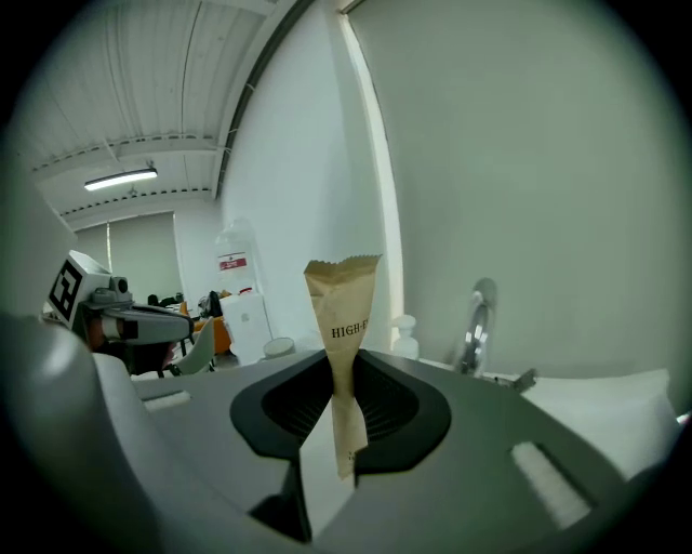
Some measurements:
Question: Point to a tan paper wrapper, then give the depth in mm.
Answer: (343, 298), 89 mm

Question: Checking: how far is the point at (496, 275) from the point at (243, 347)?
Answer: About 1411 mm.

Question: Range to the point at (394, 140)?
Answer: About 411 mm.

